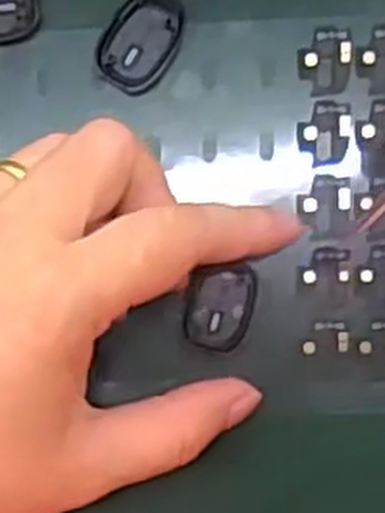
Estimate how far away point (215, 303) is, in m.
0.277
